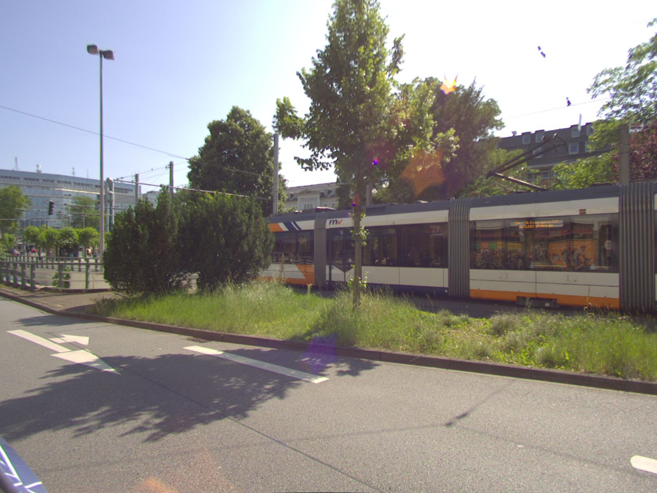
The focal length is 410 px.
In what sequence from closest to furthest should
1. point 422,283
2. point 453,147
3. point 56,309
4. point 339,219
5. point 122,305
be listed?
point 453,147
point 122,305
point 56,309
point 422,283
point 339,219

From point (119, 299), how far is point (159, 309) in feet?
10.5

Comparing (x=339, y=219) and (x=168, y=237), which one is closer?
(x=168, y=237)

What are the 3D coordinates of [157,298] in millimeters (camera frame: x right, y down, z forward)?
(-4460, 1311, 10640)

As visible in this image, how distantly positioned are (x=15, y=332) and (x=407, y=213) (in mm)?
11161

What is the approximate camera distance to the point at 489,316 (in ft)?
32.5

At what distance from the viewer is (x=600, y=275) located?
10.4 metres

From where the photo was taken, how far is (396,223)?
14597 millimetres

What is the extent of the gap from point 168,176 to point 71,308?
31893 millimetres

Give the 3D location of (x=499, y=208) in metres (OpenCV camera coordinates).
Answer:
(5.03, -1.07, 12.09)

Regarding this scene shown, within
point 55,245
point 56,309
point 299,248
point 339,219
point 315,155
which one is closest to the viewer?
point 315,155

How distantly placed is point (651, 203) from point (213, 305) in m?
10.4

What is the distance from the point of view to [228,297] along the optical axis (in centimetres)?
880

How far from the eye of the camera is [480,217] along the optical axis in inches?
490

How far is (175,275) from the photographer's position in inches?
446

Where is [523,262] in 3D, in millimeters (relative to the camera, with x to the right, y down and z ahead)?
(6159, 502, 13018)

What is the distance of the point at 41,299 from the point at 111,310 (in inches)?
207

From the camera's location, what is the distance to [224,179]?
3747cm

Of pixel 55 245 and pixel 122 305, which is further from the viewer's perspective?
pixel 55 245

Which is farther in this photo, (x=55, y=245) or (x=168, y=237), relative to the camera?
(x=55, y=245)

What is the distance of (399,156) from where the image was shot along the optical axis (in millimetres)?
8839

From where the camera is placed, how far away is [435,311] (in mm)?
9733

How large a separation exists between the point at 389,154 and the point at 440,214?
5.71m
